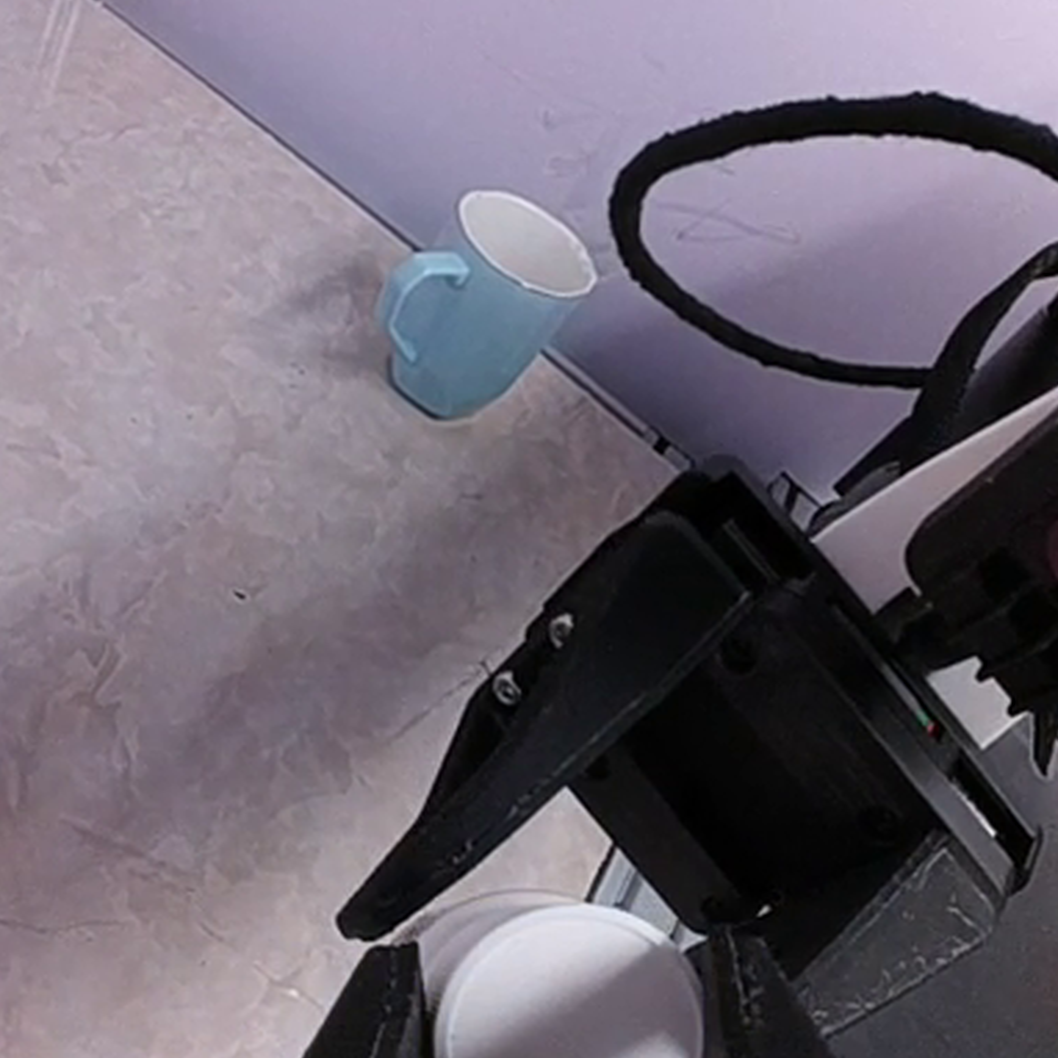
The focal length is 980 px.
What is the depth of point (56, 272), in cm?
45.9
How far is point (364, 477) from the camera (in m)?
0.492
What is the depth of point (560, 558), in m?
0.532
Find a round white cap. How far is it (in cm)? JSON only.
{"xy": [566, 1023], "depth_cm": 8.3}
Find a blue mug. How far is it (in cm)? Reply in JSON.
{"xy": [474, 306], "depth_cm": 48.0}
